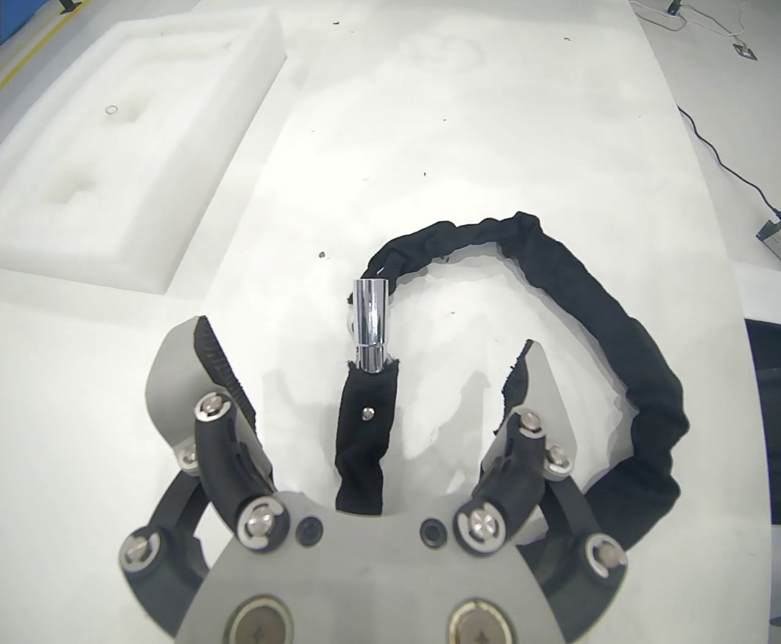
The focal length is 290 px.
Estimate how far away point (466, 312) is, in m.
0.186
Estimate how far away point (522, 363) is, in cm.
10.9
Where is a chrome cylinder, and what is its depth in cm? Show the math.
Position in the image: (370, 294)
Edges: (370, 278), (371, 372)
Apparent span = √((371 - 370)² + (372 - 278)²) = 94 px
Real span ≈ 4.8 cm
Distance from the camera = focal length × real span / apparent span = 290 × 4.8 / 94 = 14.8 cm
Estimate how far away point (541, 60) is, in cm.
27.6
